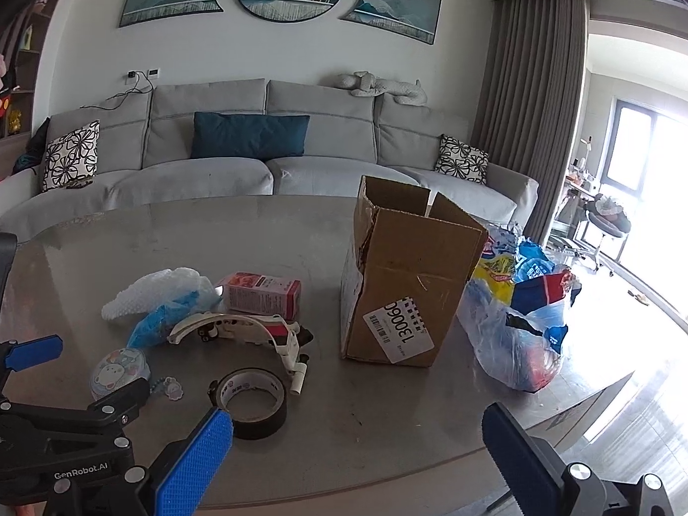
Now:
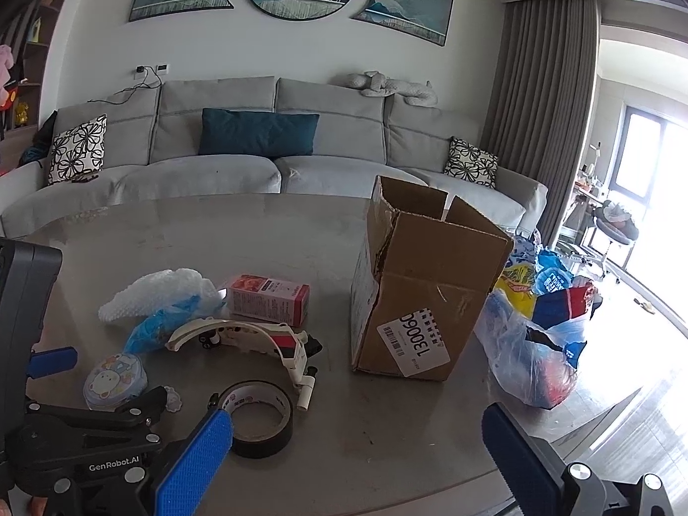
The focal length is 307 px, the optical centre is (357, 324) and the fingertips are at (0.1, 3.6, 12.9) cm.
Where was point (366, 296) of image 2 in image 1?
[352, 288]
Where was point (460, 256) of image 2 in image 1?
[437, 246]
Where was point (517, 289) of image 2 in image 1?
[498, 278]
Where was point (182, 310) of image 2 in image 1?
[182, 305]
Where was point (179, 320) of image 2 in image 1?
[179, 315]
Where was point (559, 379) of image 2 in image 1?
[542, 363]
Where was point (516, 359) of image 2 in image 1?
[498, 344]
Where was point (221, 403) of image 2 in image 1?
[220, 390]
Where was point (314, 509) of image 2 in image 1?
[306, 486]
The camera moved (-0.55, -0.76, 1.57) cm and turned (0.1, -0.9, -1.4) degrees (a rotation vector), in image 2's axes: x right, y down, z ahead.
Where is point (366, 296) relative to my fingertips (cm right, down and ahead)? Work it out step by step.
Match in image 1: (352, 288)
Lens distortion: small
With the camera's turn undone = (352, 288) rotated by (-0.1, 0.9, 1.4) degrees = (358, 288)
Parallax in x = 358 - 366 = -8 px, too small to triangulate
Depth by eye: about 20.6 cm
Right of the camera = (x - centre x) * depth / focal length = (366 - 357) * 20.6 / 307 = 0.6 cm
Down from the camera = (y - centre y) * depth / focal length = (296 - 324) * 20.6 / 307 = -1.9 cm
Offset = (right, down, depth) - fingertips = (0.6, -1.9, 20.6) - (0.1, 3.6, 12.9) = (0.5, -5.5, 7.7) cm
Would the fingertips close on that exact spot? no
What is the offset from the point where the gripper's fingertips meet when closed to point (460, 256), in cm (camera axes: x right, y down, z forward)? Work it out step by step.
Match in image 1: (437, 246)
Lens distortion: too large to triangulate
Depth by eye: about 17.2 cm
Right of the camera: about 6.1 cm
Down from the camera: about -4.1 cm
Offset = (right, down, depth) - fingertips = (6.1, -4.1, 17.2) - (0.1, 3.6, 12.9) = (6.0, -7.7, 4.3) cm
Would the fingertips close on that exact spot? no
